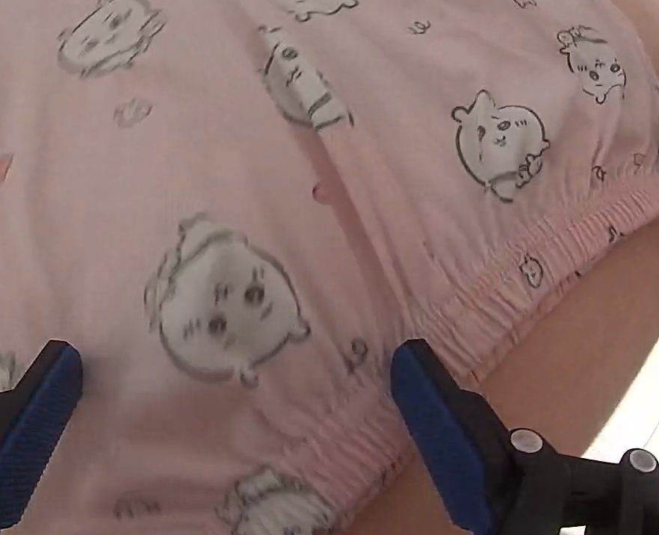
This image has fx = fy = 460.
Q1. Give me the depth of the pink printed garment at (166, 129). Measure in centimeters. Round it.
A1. Roughly 14 centimeters.

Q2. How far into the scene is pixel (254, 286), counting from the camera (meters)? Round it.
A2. 0.13 meters.

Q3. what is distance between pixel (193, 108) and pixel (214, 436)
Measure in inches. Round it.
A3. Close to 4 inches.

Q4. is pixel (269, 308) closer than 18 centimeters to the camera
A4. Yes

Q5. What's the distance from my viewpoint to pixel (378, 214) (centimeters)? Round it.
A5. It's 14 centimeters away.

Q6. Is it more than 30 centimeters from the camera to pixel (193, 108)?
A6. No

